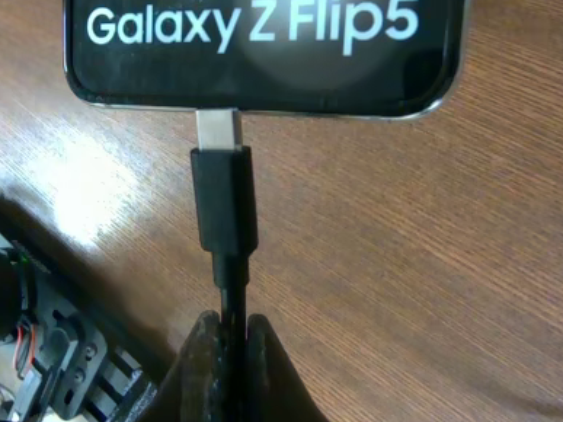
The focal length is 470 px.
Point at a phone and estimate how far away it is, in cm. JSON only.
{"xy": [265, 6], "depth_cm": 7.5}
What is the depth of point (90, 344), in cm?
30.7
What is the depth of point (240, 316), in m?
0.09
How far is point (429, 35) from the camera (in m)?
0.07
